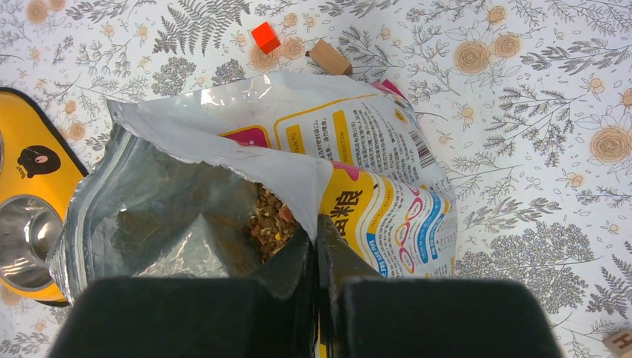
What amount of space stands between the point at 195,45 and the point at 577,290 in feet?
1.89

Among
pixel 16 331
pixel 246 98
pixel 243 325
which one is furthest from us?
pixel 16 331

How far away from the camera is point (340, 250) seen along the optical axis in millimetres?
100

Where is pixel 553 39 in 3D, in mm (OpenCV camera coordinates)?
(270, -164, 367)

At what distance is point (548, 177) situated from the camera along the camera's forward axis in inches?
14.62

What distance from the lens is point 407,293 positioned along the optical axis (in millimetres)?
34

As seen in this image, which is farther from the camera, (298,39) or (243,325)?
(298,39)

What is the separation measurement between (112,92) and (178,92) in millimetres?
112

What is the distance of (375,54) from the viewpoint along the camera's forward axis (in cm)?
40.6

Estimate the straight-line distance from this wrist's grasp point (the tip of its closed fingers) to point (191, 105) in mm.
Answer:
97

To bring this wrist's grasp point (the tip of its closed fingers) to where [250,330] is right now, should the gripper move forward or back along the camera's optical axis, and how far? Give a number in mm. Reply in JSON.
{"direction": "back", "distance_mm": 118}

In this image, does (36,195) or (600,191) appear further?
(36,195)

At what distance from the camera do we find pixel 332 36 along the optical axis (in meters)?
0.42

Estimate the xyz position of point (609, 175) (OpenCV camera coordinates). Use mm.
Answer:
(327, -8, 359)

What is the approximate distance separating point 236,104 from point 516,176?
342 mm

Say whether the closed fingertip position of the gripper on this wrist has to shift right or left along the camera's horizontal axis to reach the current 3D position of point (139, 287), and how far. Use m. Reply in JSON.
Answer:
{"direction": "left", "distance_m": 0.018}

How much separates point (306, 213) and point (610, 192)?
0.41 m

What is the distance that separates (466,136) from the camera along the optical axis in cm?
38.7

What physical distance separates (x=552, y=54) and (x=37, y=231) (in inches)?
29.30

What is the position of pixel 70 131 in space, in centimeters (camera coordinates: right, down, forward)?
(-38.6, -7.9, 49.5)

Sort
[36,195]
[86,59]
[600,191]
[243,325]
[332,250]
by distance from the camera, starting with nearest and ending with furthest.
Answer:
[243,325]
[332,250]
[600,191]
[36,195]
[86,59]

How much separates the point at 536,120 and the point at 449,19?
0.16 m

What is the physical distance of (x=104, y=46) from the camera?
0.48 metres

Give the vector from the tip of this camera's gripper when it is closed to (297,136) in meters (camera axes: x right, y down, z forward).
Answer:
(-0.012, -0.045, 0.042)

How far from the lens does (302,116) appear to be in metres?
0.19

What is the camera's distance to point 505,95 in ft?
1.24
